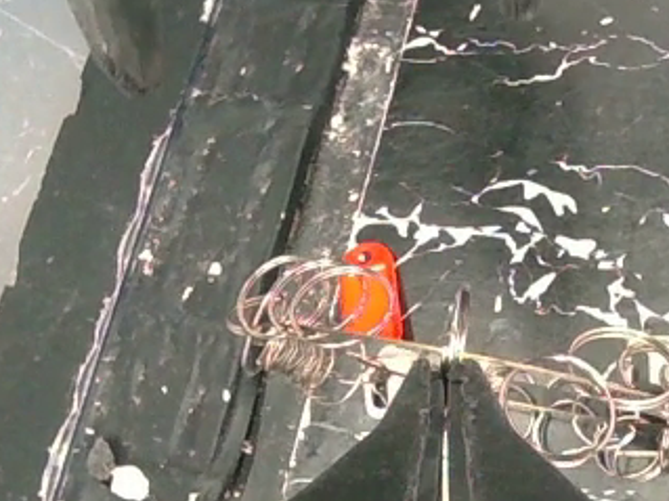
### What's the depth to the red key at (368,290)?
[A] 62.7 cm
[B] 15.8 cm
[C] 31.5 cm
C

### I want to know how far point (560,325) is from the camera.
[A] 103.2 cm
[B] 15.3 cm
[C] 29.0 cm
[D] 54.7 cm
C

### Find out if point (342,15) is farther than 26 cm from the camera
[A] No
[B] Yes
B

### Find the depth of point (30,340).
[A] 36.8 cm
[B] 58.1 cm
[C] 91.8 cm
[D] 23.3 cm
A

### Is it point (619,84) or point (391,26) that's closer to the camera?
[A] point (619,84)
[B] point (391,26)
A

